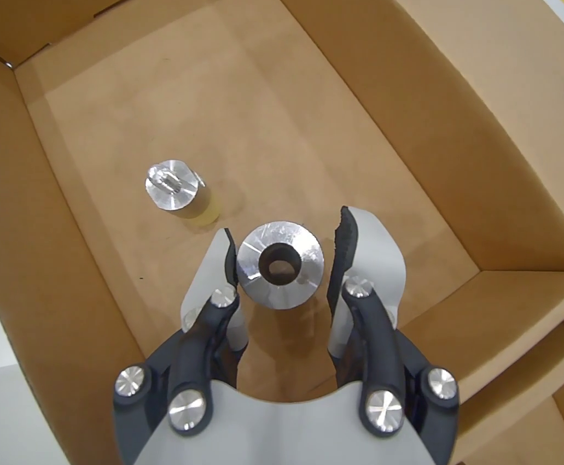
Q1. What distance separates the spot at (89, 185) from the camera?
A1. 17.7 centimetres.

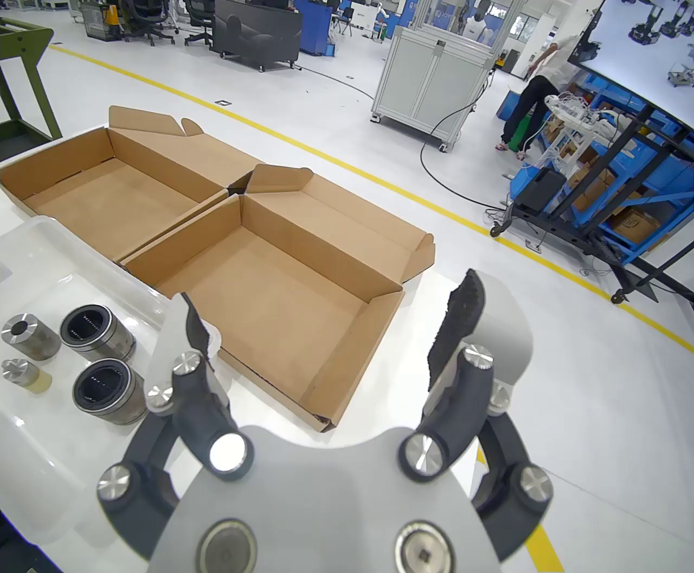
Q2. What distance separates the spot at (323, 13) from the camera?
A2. 390.8 centimetres.

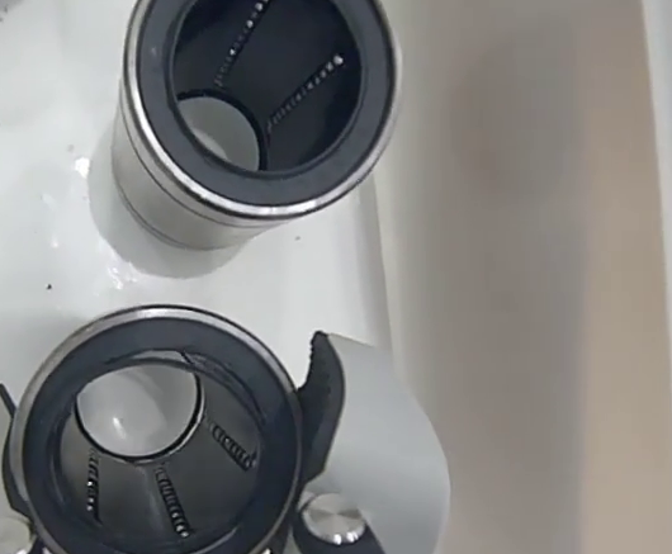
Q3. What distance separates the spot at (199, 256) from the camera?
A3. 18.1 centimetres.

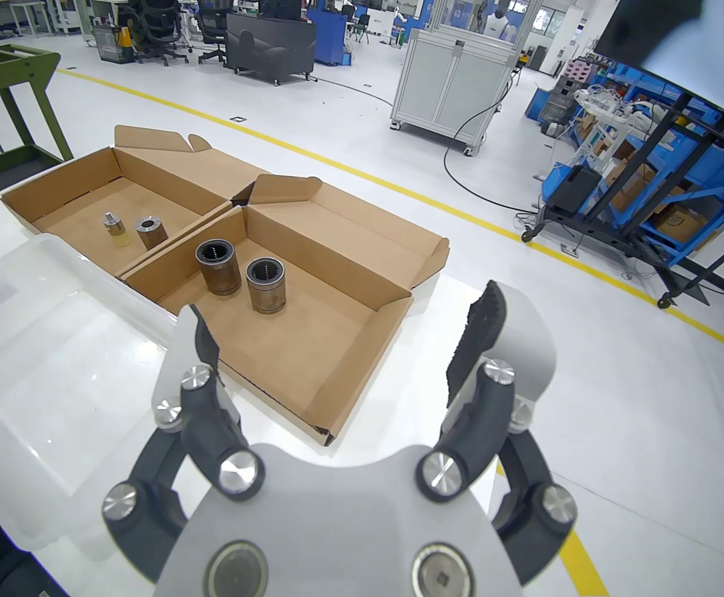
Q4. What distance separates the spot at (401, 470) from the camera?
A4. 5.9 centimetres.

